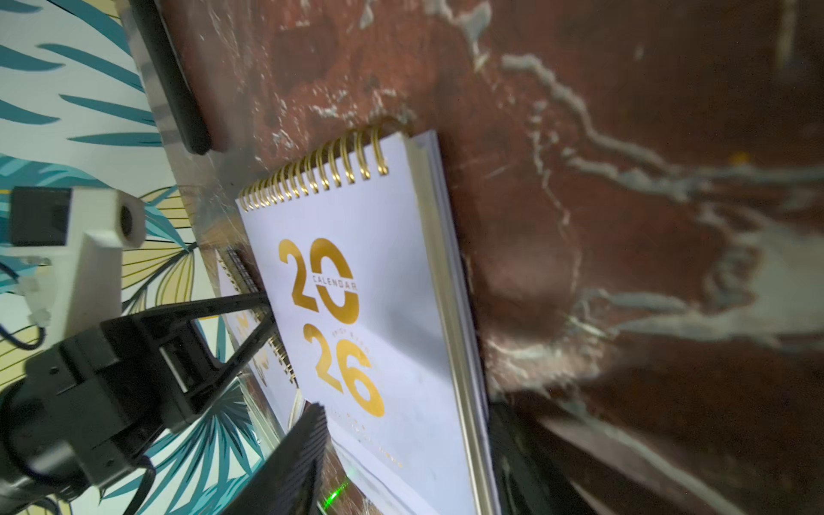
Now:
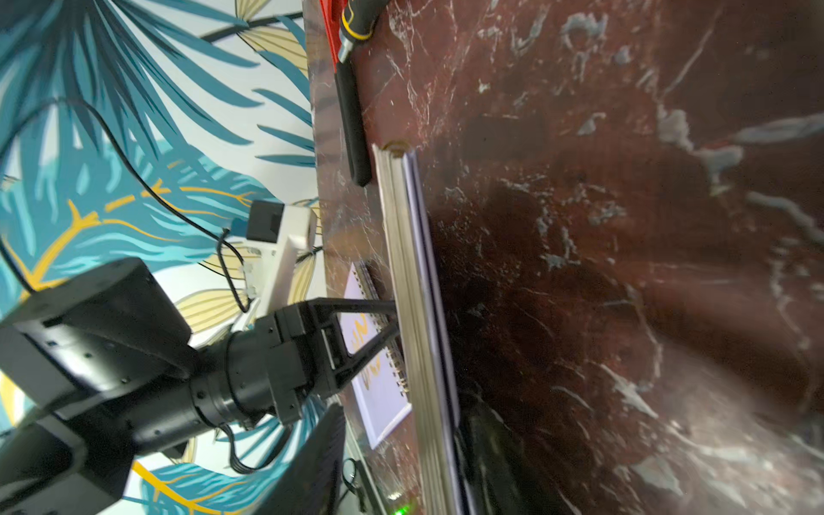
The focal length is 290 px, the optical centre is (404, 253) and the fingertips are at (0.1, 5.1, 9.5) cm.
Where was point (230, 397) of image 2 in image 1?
[20, 473]
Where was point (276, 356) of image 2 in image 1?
[69, 403]
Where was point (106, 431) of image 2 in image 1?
out of view
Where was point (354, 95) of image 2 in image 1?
[162, 35]
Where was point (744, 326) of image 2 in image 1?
[522, 214]
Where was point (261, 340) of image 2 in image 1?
[39, 388]
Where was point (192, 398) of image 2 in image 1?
out of view
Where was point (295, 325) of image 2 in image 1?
[100, 353]
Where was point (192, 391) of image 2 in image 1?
out of view
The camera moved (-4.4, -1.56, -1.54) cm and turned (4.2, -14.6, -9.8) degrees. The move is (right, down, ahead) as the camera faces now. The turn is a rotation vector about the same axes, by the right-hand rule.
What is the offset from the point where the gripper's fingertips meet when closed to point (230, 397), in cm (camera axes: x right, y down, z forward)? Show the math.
In image 1: (20, 473)
Lens distortion: small
Without the rotation = (20, 473) rotated by (-4.2, 14.6, 9.8) degrees = (140, 397)
Parallax in x = 140 − 230 = -90 px
Pixels from centre = 140 − 404 = -264 px
Depth = (focal length × move right − pixels from centre × move ahead) ÷ parallax = (290 × (-4.4) − (-264) × (-1.54)) ÷ (-90) = (-1276 − 406.56) ÷ (-90) = -1682.56 ÷ (-90) = 18.7 cm
Right of the camera ≈ -11.2 cm
Down from the camera ≈ 8.7 cm
Offset = (right, down, depth) − fingertips = (-11.2, 8.7, 18.7) − (0.1, 5.1, 9.5) = (-11.3, 3.6, 9.2) cm
Between the fingers? no
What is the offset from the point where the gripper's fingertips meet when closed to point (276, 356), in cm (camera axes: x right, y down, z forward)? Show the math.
In image 1: (69, 403)
Lens distortion: small
Without the rotation = (69, 403) rotated by (-4.2, 14.6, 9.8) degrees = (181, 351)
Parallax in x = 181 − 276 = -95 px
Pixels from centre = 181 − 404 = -223 px
Depth = (focal length × move right − pixels from centre × move ahead) ÷ parallax = (290 × (-4.4) − (-223) × (-1.54)) ÷ (-95) = (-1276 − 343.42) ÷ (-95) = -1619.42 ÷ (-95) = 17.0 cm
Right of the camera ≈ -7.6 cm
Down from the camera ≈ 5.7 cm
Offset = (right, down, depth) − fingertips = (-7.6, 5.7, 17.0) − (0.1, 5.1, 9.5) = (-7.7, 0.6, 7.5) cm
Between the fingers? no
